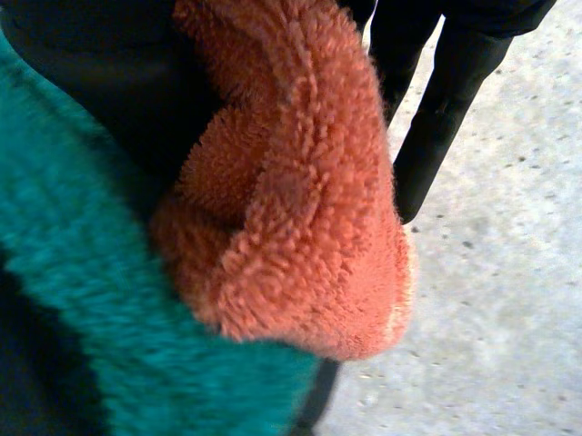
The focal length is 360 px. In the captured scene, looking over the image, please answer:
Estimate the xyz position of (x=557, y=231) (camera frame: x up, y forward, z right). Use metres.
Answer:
(-0.022, 0.484, 0.368)

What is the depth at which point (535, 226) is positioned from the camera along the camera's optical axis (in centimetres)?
48.8

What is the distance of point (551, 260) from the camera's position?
481 mm

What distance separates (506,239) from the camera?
49.1 cm

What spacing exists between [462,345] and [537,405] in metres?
0.116

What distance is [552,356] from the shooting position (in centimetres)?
46.7

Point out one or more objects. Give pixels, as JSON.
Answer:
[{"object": "green cloth", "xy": [82, 290]}, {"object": "orange cloth", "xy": [291, 209]}]

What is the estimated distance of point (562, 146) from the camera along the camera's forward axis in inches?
19.52

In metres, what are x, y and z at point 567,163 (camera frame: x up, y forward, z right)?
(0.072, 0.492, 0.389)

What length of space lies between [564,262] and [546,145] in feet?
0.533

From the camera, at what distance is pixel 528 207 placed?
492 mm

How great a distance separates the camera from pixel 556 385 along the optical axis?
1.519 feet

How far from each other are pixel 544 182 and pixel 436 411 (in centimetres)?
34.8

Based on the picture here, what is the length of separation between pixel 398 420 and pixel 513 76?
512 millimetres

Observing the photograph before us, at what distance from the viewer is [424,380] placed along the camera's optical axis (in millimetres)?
484
